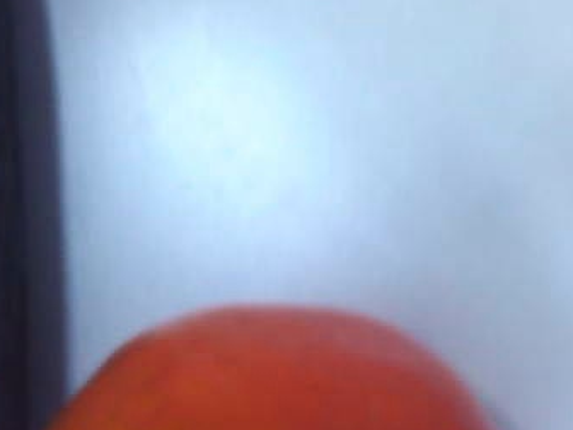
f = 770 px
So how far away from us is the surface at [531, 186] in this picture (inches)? 6.2 in
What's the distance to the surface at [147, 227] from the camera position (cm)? 16.6 cm
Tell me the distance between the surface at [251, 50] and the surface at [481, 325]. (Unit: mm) 76 mm
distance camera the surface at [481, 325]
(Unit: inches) 6.1 in
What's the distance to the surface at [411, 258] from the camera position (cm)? 15.9 cm
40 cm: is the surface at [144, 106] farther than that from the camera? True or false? false
